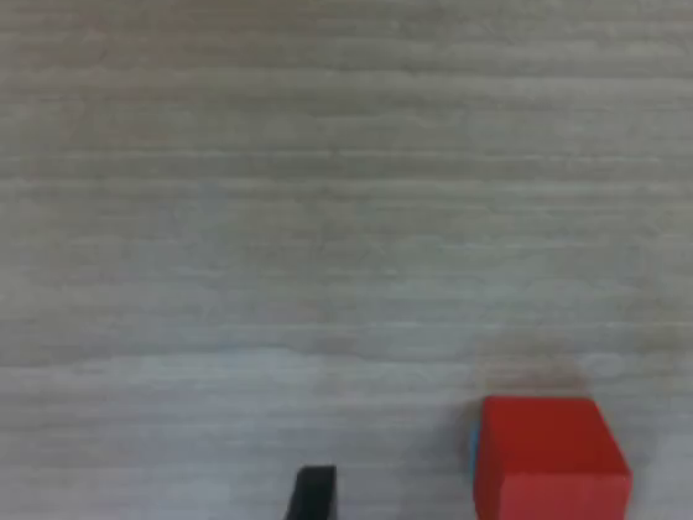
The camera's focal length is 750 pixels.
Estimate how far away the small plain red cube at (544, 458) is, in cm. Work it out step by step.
Physical span ~ 3.2 cm
Endpoints: (477, 458), (624, 458)
Span in pixels = 624 - 477 = 147 px
Distance from the camera = focal length * physical span / span in pixels = 750 * 3.2 / 147 = 16.3 cm
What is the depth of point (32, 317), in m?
0.158
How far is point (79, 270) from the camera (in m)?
0.154
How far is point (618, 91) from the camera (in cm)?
14.6
